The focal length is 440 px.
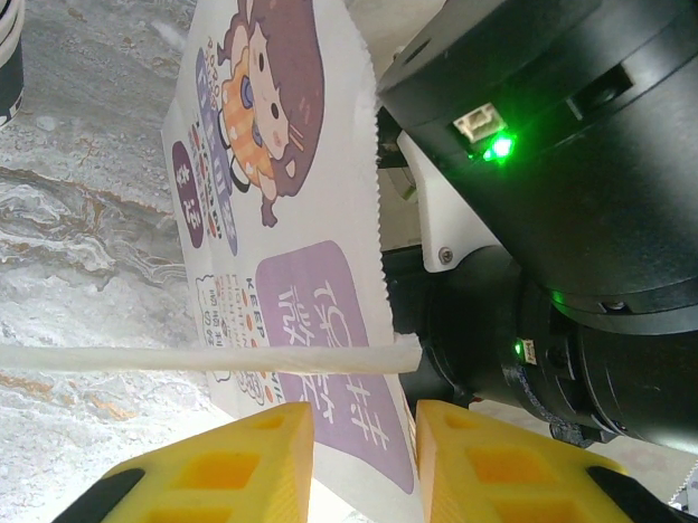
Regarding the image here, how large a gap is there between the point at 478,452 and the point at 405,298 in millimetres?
90

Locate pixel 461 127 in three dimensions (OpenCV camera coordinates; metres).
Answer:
(0.017, -0.020, 0.066)

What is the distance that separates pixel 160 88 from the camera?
33.1 centimetres

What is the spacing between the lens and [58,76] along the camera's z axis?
298 mm

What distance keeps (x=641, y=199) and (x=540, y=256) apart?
0.023 m

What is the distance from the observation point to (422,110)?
2.71 inches

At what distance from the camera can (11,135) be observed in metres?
0.282

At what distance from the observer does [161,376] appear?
0.313 metres

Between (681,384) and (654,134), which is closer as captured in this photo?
(654,134)

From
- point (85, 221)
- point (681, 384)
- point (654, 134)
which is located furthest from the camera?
point (85, 221)

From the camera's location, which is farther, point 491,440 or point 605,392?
point 605,392

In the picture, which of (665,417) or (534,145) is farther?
(665,417)

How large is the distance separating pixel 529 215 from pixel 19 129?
1.083ft

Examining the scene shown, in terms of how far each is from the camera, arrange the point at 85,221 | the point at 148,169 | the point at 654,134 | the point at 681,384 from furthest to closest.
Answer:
1. the point at 148,169
2. the point at 85,221
3. the point at 681,384
4. the point at 654,134

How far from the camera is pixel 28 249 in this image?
0.281 m

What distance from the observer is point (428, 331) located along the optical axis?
160mm

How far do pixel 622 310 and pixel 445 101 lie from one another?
53mm

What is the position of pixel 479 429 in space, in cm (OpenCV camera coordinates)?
(2.2, 2.9, 7.5)

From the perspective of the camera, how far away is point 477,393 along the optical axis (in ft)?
0.498

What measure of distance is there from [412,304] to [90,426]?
0.250m

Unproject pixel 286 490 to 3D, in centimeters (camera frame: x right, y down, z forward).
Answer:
(-1.0, 3.5, 6.7)

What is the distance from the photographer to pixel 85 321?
29.3 cm

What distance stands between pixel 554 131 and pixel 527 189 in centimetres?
1.1
